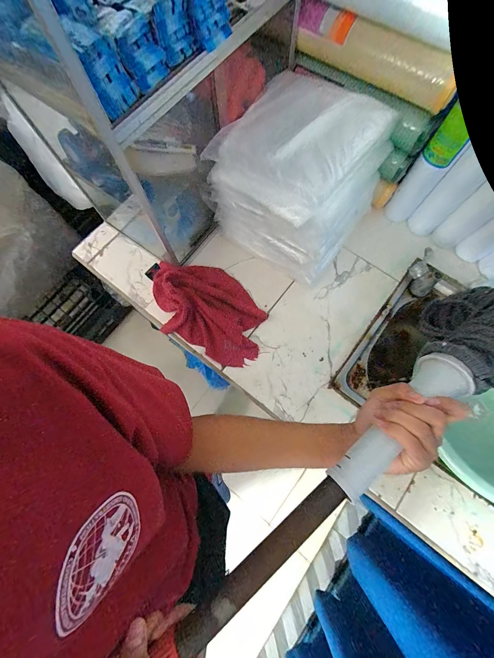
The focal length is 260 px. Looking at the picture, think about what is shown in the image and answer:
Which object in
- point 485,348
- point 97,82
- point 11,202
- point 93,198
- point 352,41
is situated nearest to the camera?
point 97,82

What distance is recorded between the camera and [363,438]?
0.28 m

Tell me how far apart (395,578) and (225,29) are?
1.45 meters

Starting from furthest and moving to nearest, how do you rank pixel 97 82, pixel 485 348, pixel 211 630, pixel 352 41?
pixel 352 41, pixel 485 348, pixel 97 82, pixel 211 630

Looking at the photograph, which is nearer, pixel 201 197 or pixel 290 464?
pixel 290 464

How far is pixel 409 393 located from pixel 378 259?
1.377 ft

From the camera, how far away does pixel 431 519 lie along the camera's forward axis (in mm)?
459

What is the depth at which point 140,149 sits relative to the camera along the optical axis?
45.7 cm

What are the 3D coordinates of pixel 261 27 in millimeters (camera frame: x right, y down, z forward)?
(21, -426, 372)

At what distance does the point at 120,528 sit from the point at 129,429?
81 millimetres

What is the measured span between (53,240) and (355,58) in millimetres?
1129

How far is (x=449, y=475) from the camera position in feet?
1.57

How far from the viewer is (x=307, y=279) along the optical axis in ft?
1.82

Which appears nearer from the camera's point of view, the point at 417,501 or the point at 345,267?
the point at 417,501

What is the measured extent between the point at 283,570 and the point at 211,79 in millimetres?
1583

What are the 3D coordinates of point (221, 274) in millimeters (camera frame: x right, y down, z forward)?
(-55, -117, 569)

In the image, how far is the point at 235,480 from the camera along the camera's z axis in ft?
3.85

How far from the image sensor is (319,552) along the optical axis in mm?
1100

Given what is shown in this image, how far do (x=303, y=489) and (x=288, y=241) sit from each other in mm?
1116

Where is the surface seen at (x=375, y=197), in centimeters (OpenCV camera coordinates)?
(28.7, -29.4, 58.7)

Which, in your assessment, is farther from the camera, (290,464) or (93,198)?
(93,198)

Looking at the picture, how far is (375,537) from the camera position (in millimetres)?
1048

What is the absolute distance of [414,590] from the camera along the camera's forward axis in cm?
82.5
